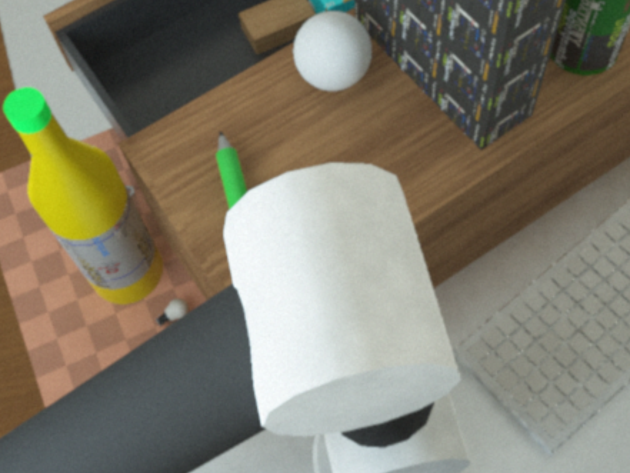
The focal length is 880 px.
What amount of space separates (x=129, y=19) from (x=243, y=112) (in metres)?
0.203

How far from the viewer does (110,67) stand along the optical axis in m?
0.910

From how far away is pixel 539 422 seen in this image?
808mm

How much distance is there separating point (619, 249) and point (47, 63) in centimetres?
67.5

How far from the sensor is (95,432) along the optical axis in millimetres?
467

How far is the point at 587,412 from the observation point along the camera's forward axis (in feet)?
2.657

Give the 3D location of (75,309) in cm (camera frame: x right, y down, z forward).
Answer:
(-24.5, 7.4, 90.0)

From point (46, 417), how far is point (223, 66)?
0.494 m

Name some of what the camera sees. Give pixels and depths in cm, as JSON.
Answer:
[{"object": "bottle", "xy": [85, 205], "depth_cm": 72.6}, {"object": "block", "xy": [276, 20], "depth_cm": 89.5}, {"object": "ball", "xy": [332, 50], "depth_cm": 72.3}]

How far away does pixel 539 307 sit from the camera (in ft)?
2.800

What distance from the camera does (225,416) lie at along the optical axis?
0.441 m

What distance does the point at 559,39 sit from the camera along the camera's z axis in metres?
0.744

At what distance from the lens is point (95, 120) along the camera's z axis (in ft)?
3.286

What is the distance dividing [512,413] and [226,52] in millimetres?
457

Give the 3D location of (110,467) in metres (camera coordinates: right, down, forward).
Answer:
(-0.108, 0.122, 0.466)
